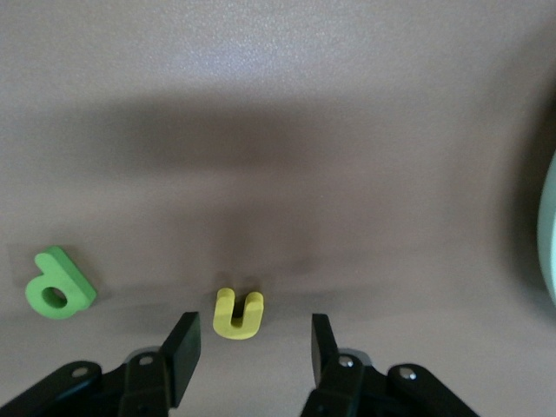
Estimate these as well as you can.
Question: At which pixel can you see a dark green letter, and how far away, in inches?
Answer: (x=59, y=284), 5.9 in

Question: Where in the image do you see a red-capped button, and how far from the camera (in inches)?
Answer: I can't spot any red-capped button.

